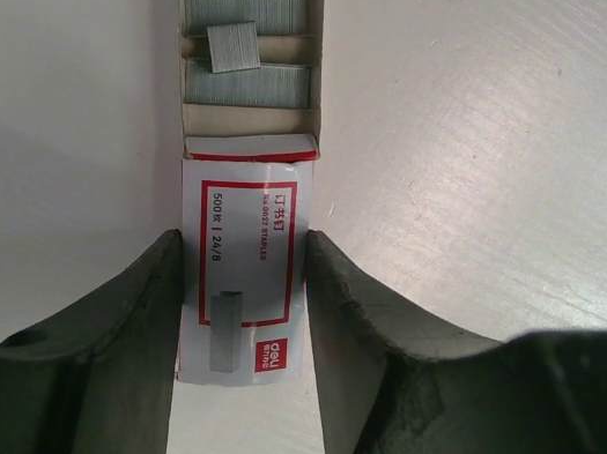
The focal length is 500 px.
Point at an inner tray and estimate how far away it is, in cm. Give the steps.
Pixel: (194, 124)
Endpoints: (180, 22), (321, 26)
Size in the image = √((321 - 180)² + (26 - 22)²) = 141 px
Real size ≈ 3.9 cm
Distance from the camera = focal length · real size / size in the image = 500 · 3.9 / 141 = 13.8 cm
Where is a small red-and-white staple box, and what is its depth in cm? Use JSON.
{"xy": [243, 262], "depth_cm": 14.0}
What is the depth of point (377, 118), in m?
0.150
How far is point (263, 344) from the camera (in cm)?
14.7
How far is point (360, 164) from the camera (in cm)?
15.2
